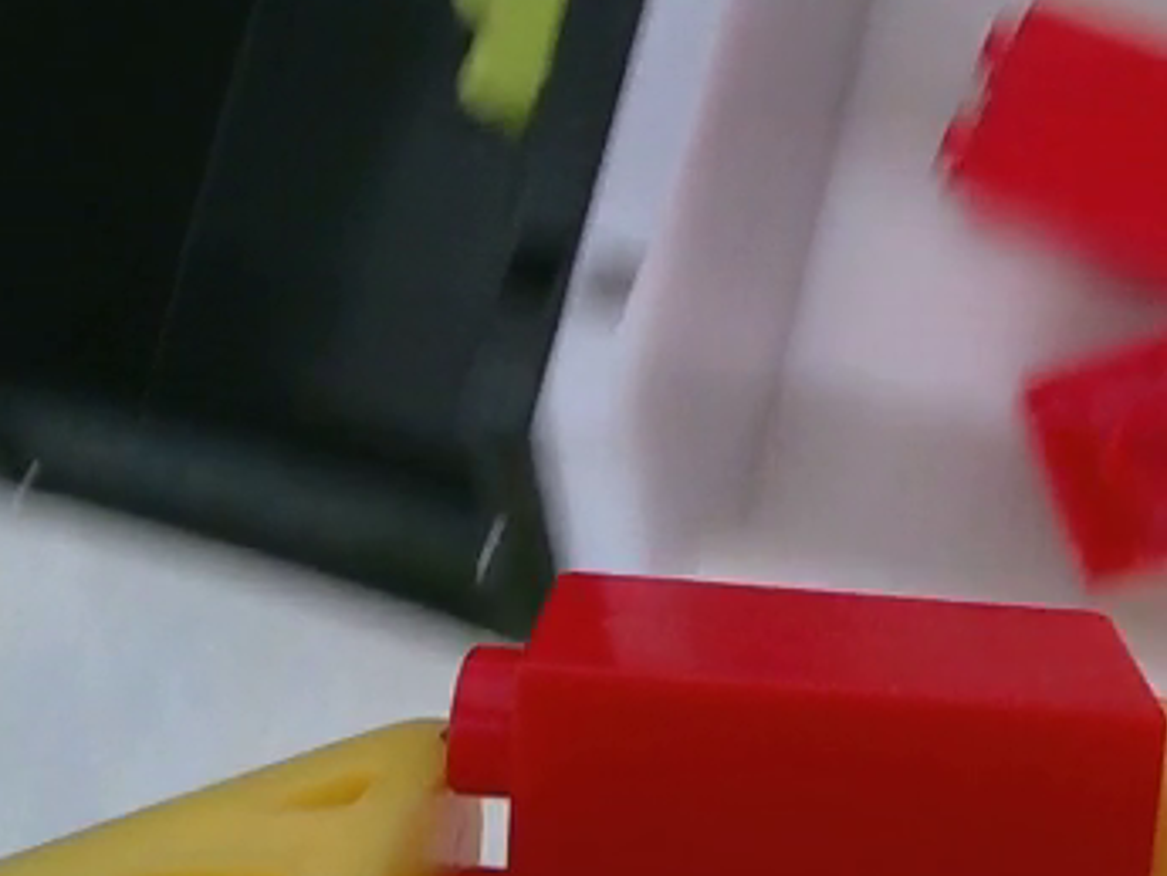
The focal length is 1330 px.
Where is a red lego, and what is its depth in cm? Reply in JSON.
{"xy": [830, 833], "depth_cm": 7.5}
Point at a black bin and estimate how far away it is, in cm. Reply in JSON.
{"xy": [140, 167], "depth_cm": 24.2}
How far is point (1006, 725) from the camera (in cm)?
7.4
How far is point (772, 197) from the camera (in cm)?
19.8
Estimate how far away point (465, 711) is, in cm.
8.1
